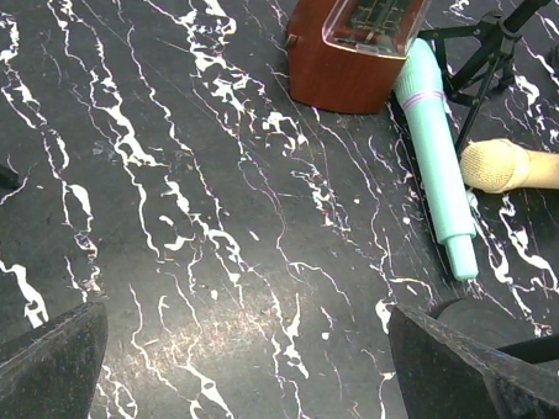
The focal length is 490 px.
Project the fingertip-to-pale yellow microphone near x=494, y=165 vector onto the approach axis: how long is it in cm? Answer: about 25.5 centimetres
In this image, is the teal-green microphone near x=417, y=86 less than 20 centimetres from the tips of the fingers? Answer: no
Find the left/right offset of the pale yellow microphone near x=494, y=165 relative to the tips of the gripper. Give it in cm. Answer: right: 21.5 centimetres
